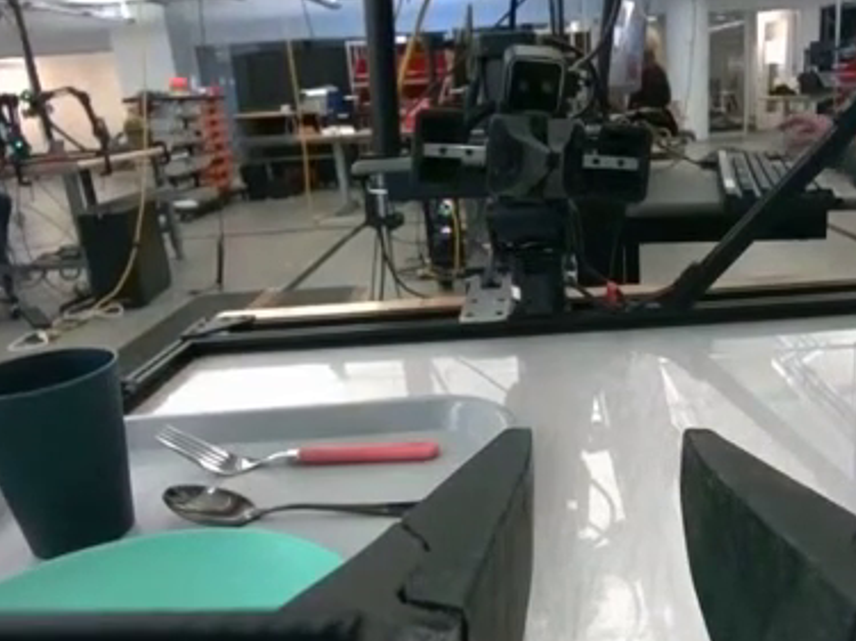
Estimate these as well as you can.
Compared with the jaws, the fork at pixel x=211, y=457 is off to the left.
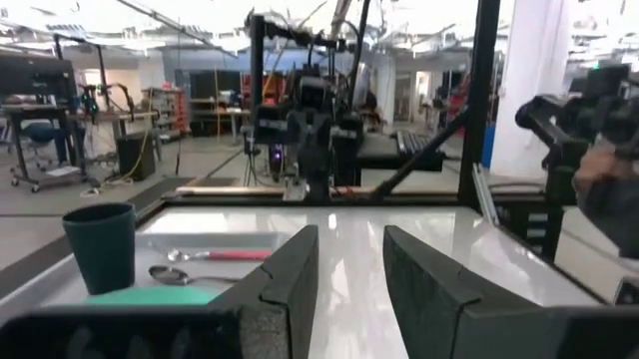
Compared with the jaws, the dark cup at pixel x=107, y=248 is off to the left.
